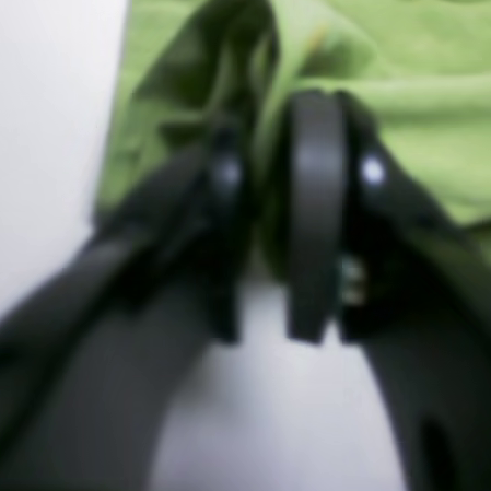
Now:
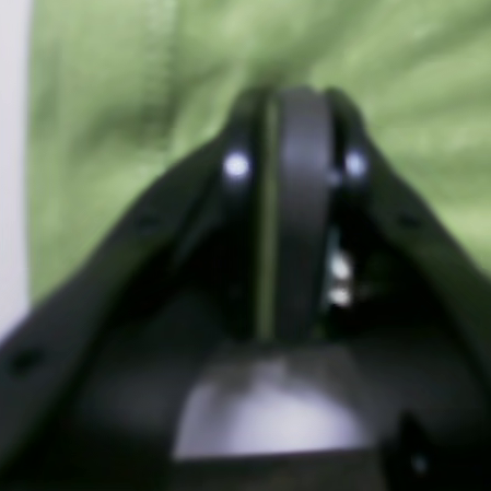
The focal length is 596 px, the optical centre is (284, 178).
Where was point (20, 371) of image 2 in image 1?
on the gripper
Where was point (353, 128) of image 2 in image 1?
on the gripper
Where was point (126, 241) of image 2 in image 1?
on the gripper
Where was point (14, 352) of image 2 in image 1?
on the gripper
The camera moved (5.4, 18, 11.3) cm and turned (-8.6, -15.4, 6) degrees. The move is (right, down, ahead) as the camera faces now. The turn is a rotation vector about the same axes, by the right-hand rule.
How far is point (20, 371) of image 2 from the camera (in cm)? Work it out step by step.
Match in image 1: it moves with the camera, so can't triangulate
Estimated depth ≈ 6.1 cm
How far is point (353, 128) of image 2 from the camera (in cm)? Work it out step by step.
Match in image 1: it moves with the camera, so can't triangulate
Estimated depth ≈ 9.9 cm
